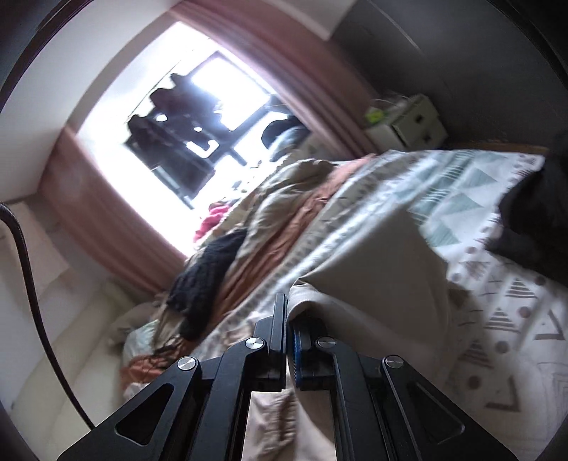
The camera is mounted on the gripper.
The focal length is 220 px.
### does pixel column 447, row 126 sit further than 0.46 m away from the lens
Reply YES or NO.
YES

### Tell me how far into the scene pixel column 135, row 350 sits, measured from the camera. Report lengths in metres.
0.877 m

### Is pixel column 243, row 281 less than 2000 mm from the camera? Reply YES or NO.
YES

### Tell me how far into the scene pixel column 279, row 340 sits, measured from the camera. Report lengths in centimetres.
8.4 cm

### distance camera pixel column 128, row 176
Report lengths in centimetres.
190.2 cm

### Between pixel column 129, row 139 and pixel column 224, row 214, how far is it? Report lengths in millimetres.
1799 mm

